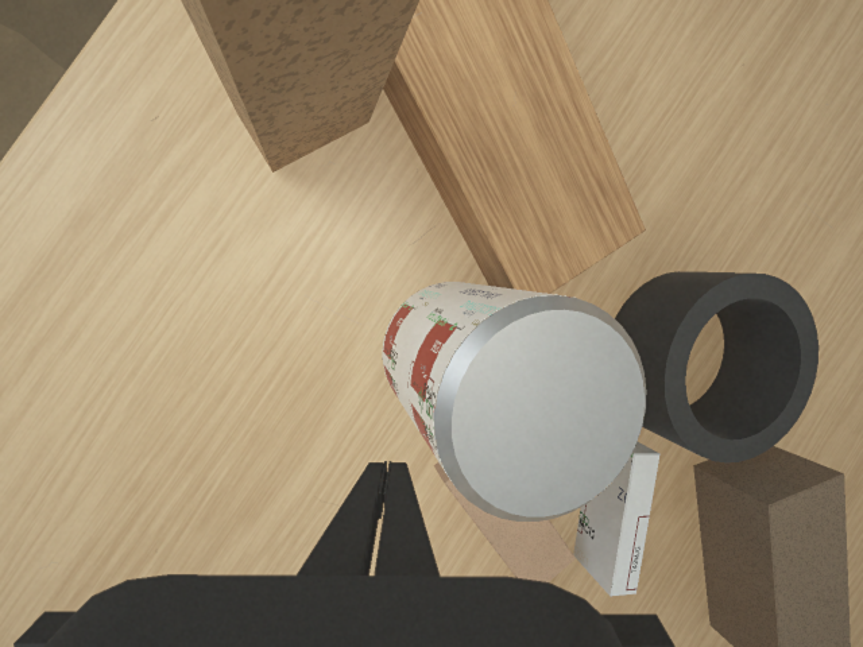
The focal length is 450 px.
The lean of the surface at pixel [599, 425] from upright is 90°.
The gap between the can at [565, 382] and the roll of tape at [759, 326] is 6.1 cm.
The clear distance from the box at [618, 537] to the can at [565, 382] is 6.9 cm.
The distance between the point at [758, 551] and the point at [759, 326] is 13.1 cm.
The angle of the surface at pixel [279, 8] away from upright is 0°.
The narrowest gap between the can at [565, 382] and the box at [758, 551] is 15.2 cm.
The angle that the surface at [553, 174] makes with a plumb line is 90°.
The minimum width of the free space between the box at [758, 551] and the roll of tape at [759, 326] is 2.8 cm.
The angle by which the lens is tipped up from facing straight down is 17°.
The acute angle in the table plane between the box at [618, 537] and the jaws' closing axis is 84°.
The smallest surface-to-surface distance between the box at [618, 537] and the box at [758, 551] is 6.4 cm.
